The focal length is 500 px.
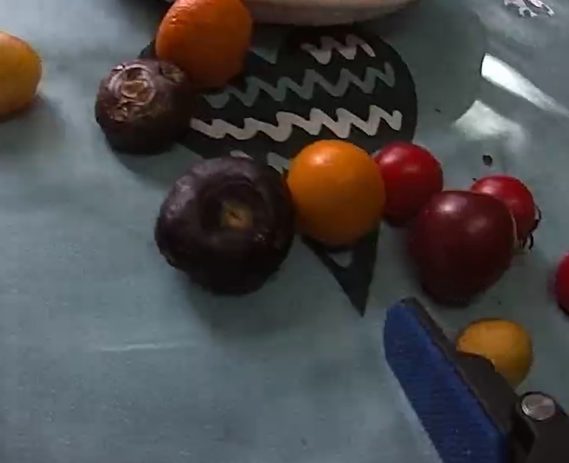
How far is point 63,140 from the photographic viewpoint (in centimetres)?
18.7

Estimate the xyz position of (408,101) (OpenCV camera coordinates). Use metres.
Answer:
(0.067, -0.066, 0.250)

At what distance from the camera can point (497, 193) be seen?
188 millimetres

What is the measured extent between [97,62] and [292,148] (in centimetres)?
10.4

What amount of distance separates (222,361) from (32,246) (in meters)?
0.077

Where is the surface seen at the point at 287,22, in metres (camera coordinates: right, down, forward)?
(0.004, -0.108, 0.245)

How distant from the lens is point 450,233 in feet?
0.536

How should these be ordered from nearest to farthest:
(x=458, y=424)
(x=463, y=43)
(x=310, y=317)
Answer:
(x=458, y=424) → (x=310, y=317) → (x=463, y=43)

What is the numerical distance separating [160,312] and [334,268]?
2.52 inches

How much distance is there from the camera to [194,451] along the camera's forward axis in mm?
134

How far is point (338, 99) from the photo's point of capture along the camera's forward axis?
0.239 meters

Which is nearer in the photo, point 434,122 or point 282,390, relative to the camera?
point 282,390

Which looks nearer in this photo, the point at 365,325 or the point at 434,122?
the point at 365,325

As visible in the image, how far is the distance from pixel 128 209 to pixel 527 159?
7.95 inches

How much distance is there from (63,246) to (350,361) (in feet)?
0.349

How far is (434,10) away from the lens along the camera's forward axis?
311mm

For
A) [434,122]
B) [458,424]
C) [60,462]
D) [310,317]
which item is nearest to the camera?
[458,424]

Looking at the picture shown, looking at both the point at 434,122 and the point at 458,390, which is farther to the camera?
the point at 434,122

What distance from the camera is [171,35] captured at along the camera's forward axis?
7.78 inches

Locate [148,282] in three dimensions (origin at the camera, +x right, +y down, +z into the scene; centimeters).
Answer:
(-4.5, 1.8, 16.2)

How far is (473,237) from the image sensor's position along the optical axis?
16.1 centimetres

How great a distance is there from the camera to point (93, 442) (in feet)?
0.420

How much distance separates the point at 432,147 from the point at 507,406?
17.3 centimetres
